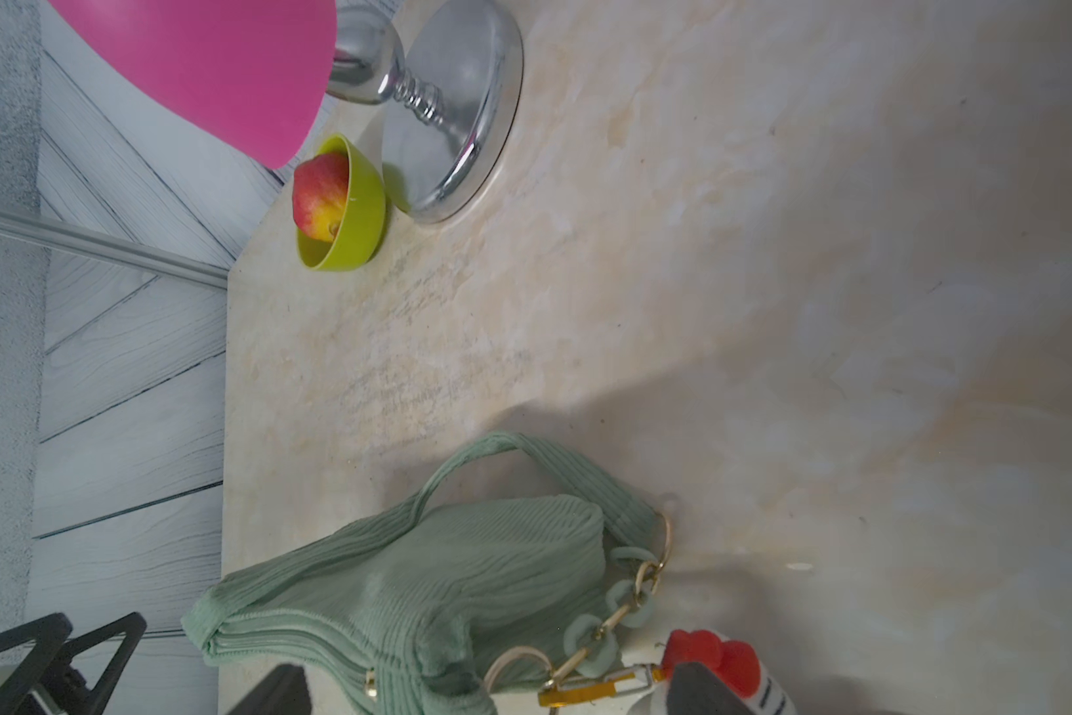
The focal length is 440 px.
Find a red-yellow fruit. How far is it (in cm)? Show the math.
Pixel: (320, 178)
Opposite edges: (292, 195), (347, 197)
Span in pixels = √((347 - 292)² + (197 - 195)²) = 55 px
Actual span ≈ 4.9 cm
Distance = focal length × actual span / span in pixels = 440 × 4.9 / 55 = 39.2 cm
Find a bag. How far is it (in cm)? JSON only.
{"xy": [399, 603], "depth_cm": 15.6}
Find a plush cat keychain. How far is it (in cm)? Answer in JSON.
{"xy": [736, 666], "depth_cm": 15.2}
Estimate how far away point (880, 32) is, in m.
0.16
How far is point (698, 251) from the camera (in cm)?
20.7
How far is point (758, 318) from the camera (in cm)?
18.7
